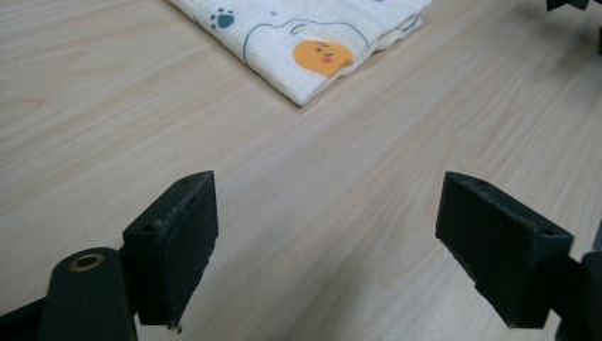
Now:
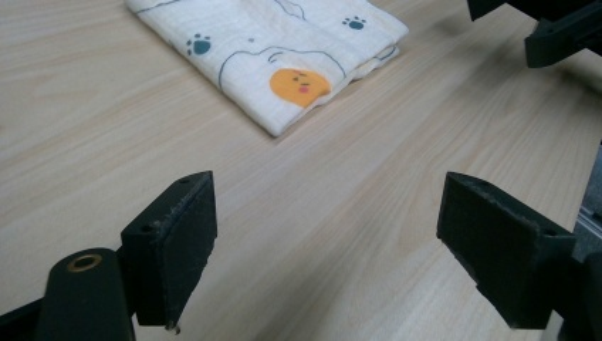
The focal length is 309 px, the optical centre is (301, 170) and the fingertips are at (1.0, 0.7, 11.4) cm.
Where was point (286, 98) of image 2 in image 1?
[309, 69]
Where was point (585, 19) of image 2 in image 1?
out of view
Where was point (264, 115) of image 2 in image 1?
[289, 85]
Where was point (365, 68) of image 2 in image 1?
[388, 39]
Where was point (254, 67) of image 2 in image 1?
[277, 39]
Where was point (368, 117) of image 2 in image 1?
[392, 87]
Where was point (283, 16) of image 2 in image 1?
out of view
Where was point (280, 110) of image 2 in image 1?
[304, 80]
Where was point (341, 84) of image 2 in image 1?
[364, 55]
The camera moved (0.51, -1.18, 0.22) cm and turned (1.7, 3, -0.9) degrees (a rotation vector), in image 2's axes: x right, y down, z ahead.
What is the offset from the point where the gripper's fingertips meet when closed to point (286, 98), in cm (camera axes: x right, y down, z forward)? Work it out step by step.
Match in image 1: (309, 69)
Lens distortion: small
Corrected for the turn = (309, 69) rotated by (-1.7, -3, 0.9) degrees = (294, 79)
Shift in y = 79 − 98 = -19 px
Pixels from centre = 79 − 170 = -91 px
Depth = (focal length × move down − pixels from centre × move ahead) / shift = (309 × (-1.18) − (-91) × 0.22) / (-19) = (-364.62 − (-20.02)) / (-19) = -344.6 / (-19) = 18.1 cm
Right of the camera = (x − centre x) × depth / focal length = (286 − 301) × 18.1 / 309 = -0.9 cm
Down from the camera = (y − centre y) × depth / focal length = (98 − 170) × 18.1 / 309 = -4.2 cm
From the fingertips = (right, down, depth) − fingertips = (-0.9, -4.2, 18.1) − (1.0, 0.7, 11.4) = (-1.9, -4.9, 6.7) cm
Between the fingers? no
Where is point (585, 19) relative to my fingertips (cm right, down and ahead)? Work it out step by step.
Match in image 1: out of view, so can't triangulate
Estimated depth ≈ 17.2 cm
Right of the camera = (x − centre x) × depth / focal length = (585 − 301) × 17.2 / 309 = 15.8 cm
Down from the camera = (y − centre y) × depth / focal length = (19 − 170) × 17.2 / 309 = -8.4 cm
From the fingertips = (right, down, depth) − fingertips = (15.8, -8.4, 17.2) − (1.0, 0.7, 11.4) = (14.8, -9.1, 5.8) cm
Between the fingers? no
